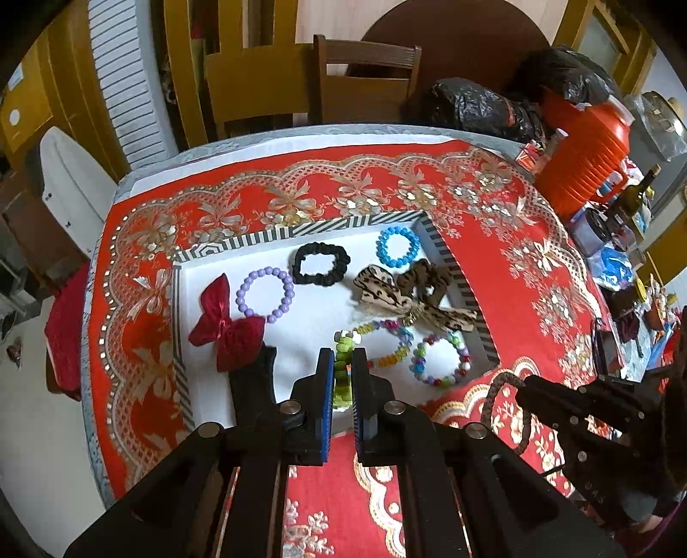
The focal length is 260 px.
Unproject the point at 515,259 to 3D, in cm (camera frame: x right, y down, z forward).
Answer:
(28.7, -4.8, 37.5)

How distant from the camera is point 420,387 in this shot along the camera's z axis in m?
0.262

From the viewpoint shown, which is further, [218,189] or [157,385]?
[218,189]

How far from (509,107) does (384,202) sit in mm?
837

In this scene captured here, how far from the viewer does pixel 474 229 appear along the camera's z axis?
391mm

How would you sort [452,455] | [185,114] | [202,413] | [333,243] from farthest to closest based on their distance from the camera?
[185,114] → [333,243] → [202,413] → [452,455]

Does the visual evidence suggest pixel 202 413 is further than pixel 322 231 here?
No

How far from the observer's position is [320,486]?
20.4cm

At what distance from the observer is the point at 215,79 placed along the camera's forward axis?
57.2 centimetres

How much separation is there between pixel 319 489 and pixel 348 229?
0.302m

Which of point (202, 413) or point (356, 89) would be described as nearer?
point (202, 413)

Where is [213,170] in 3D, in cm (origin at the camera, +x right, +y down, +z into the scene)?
(-22.9, -20.6, 38.9)

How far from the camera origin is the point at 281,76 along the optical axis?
0.637m

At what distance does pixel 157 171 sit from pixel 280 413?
1.747 ft

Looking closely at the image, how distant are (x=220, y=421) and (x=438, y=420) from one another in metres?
0.228

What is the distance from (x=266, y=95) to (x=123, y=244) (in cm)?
70.0

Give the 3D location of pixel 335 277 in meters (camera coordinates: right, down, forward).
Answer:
(-0.010, -0.012, 0.303)

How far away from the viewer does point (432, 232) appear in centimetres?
33.1

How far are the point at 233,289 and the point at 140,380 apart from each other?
0.161 m

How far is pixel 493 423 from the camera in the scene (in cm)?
24.8

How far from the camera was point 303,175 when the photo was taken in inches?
15.72

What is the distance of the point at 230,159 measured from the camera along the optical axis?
0.405 m

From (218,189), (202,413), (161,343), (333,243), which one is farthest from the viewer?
(218,189)
